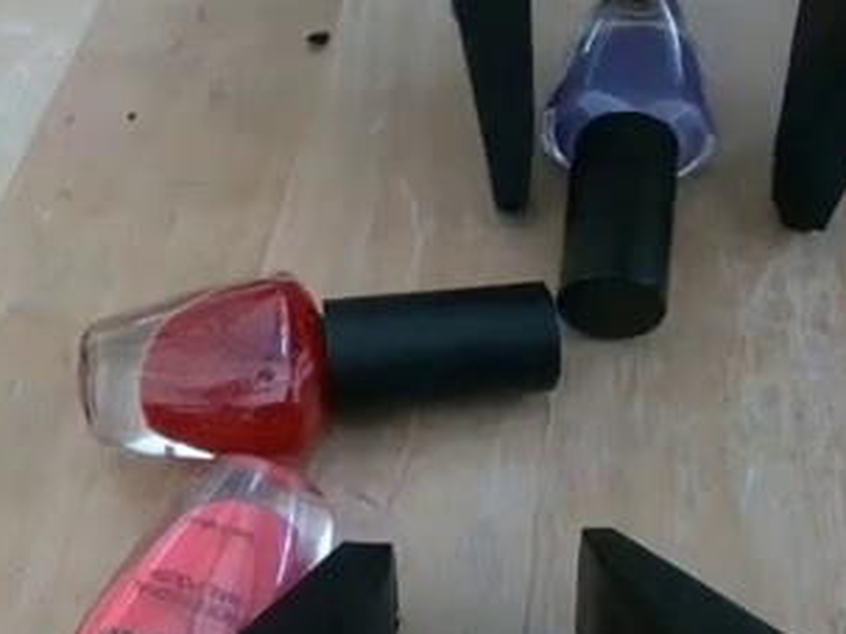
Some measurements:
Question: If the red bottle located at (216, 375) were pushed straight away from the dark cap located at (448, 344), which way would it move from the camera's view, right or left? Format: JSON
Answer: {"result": "left"}

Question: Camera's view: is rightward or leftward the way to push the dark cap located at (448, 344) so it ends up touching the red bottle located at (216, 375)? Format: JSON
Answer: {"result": "leftward"}

